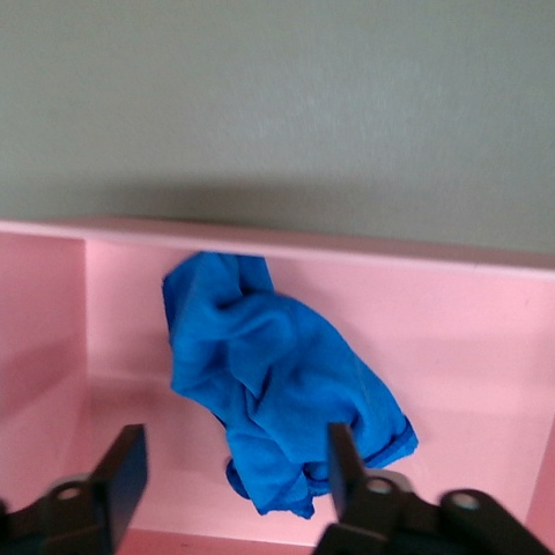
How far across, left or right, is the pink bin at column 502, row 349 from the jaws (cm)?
15.7 to the right
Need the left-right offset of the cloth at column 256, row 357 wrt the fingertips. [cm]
0.7 to the right
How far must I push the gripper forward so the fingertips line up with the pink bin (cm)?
10.8
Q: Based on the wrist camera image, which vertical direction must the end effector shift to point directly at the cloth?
up
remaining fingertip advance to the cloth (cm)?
7.3
